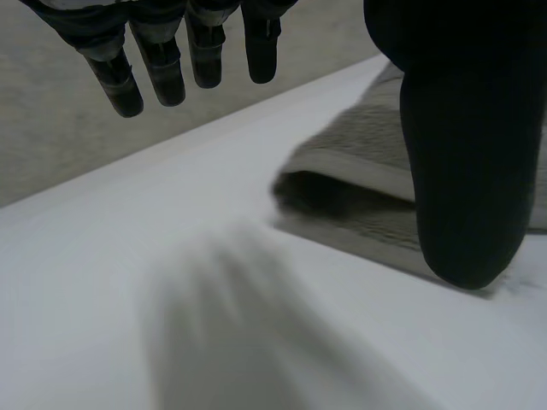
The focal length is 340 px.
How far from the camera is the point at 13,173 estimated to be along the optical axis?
609 mm

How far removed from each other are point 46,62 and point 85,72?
0.060 m

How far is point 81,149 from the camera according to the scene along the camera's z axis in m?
0.649

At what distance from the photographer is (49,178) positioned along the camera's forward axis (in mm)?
637

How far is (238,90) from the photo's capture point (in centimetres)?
76.4

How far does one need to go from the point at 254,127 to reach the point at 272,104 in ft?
0.412

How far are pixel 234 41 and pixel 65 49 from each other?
12.79 inches

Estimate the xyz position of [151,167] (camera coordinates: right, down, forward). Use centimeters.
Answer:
(-21.5, -7.0, 58.9)

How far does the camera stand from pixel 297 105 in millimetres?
720

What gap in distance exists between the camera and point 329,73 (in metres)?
0.862

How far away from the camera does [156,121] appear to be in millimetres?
699

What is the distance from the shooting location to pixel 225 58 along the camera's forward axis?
72.6 cm

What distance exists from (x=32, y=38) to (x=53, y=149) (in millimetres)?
190

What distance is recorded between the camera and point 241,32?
0.726 meters

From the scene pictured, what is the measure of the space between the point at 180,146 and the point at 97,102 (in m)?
0.177

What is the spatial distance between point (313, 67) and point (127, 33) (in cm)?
42.9

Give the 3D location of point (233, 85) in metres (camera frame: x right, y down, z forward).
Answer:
(-0.091, -0.275, 0.753)

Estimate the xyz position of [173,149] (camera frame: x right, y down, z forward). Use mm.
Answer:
(-196, -114, 650)
